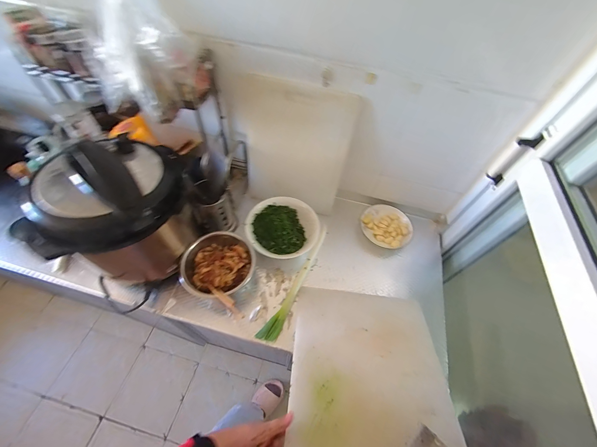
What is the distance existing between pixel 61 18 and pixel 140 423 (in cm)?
154.5

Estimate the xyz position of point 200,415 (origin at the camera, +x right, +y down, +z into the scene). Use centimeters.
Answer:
(-46.3, 90.6, 121.3)

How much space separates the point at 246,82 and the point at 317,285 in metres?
0.603

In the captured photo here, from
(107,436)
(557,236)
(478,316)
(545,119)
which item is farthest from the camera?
(107,436)

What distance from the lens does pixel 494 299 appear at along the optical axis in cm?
72.7

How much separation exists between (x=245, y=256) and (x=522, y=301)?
77.3 cm

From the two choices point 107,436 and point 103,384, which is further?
point 103,384

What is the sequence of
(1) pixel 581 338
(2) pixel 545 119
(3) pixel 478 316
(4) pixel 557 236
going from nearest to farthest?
(1) pixel 581 338 → (4) pixel 557 236 → (2) pixel 545 119 → (3) pixel 478 316

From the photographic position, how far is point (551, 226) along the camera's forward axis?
0.494 metres

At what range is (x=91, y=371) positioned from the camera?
1.305 metres

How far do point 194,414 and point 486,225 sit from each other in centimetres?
144.4

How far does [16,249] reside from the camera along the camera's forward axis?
87.4 cm

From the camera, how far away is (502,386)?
69.6 cm

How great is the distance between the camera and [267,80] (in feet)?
2.244

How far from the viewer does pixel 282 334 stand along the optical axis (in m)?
0.694

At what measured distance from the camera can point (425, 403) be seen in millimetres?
537

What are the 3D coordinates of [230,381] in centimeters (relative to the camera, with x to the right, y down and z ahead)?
(-33.9, 79.2, 129.2)

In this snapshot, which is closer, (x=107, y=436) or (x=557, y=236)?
(x=557, y=236)

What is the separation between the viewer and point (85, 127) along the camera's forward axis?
2.735 feet

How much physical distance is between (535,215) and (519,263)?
0.241 m

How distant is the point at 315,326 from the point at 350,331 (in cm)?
8.9

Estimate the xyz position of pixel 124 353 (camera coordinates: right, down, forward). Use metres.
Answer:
(-0.914, 0.683, 1.357)
